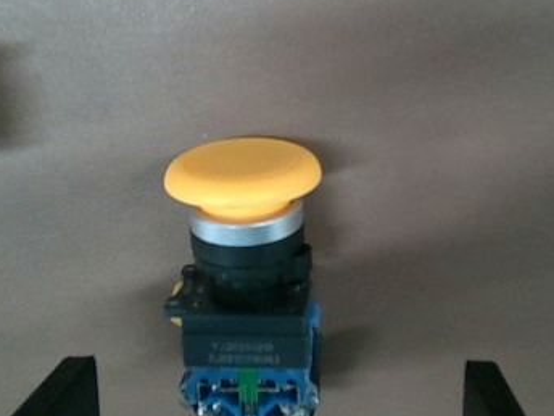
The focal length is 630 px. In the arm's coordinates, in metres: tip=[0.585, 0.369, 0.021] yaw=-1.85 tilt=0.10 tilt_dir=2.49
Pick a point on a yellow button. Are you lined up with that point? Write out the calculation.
Yellow button: at (243, 284)
Where the gripper would land: (288, 376)
Offset right in the picture ≈ -0.010 m
Offset up in the picture ≈ 0.027 m
Picture right, in the arm's axes = (cos(yaw), sin(yaw)) = (cos(-1.85), sin(-1.85)) = (-0.276, -0.961)
Picture up, in the arm's axes = (-sin(yaw), cos(yaw)) = (0.961, -0.276)
Move = offset right · picture right + offset up · picture up = -0.010 · (-0.276, -0.961) + 0.027 · (0.961, -0.276) = (0.029, 0.002) m
Target = tip + move = (0.585, 0.369) + (0.029, 0.002) = (0.614, 0.371) m
Distance to move = √(0.029² + 0.002²) = 0.029 m
Lined up (within 0.02 m)? 0.029 ≥ 0.02, so no
